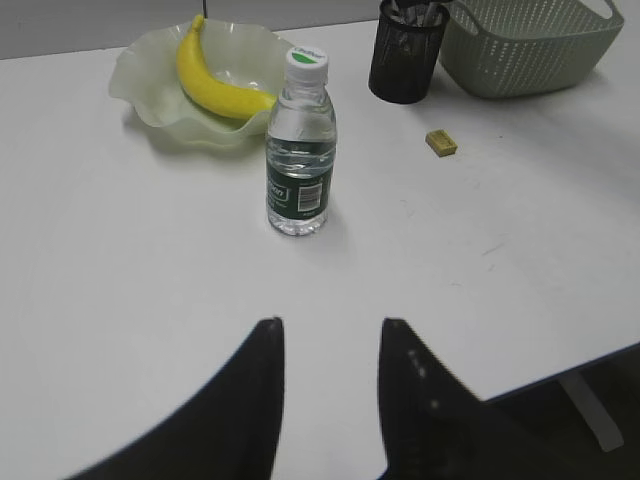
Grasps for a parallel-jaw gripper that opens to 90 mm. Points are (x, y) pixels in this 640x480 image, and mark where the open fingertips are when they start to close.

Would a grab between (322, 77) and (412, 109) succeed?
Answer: No

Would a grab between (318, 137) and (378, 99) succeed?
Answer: No

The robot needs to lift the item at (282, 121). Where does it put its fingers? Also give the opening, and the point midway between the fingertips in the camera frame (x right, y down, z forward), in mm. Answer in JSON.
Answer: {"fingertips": [[268, 95], [340, 101]], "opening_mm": 54, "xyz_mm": [-12, -92, 366]}

